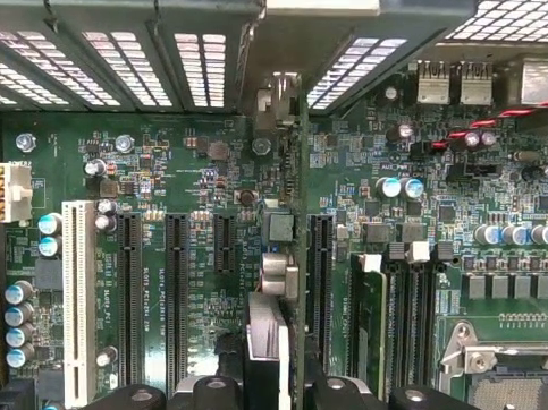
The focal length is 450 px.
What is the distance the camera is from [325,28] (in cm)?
9.6

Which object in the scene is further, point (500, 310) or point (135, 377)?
point (500, 310)

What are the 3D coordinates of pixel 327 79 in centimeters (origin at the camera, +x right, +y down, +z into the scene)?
(1.6, -3.8, 13.9)

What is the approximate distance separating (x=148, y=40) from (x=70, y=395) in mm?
147

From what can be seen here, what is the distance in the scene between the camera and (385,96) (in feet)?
0.622

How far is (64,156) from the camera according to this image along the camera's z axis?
184 mm

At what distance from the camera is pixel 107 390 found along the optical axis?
18.6cm

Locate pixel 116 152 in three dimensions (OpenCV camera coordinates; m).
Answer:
(-0.067, -0.023, 0.187)

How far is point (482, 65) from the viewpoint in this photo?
18.7cm

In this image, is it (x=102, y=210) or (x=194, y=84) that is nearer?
(x=194, y=84)

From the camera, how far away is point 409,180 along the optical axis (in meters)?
0.192

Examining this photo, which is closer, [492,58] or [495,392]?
[492,58]

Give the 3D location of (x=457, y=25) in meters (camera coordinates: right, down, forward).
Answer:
(0.038, -0.037, 0.096)

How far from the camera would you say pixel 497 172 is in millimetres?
197

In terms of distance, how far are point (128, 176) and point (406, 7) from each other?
0.134 m

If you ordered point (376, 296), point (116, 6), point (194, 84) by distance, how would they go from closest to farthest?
point (116, 6)
point (194, 84)
point (376, 296)

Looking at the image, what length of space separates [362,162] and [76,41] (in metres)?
0.131

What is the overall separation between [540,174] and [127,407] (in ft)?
0.621

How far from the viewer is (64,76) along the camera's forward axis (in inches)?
5.19

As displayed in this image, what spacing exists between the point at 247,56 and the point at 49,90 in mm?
77

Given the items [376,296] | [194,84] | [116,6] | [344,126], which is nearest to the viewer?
[116,6]

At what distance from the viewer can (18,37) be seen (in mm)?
98

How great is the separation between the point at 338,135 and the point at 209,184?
0.060m
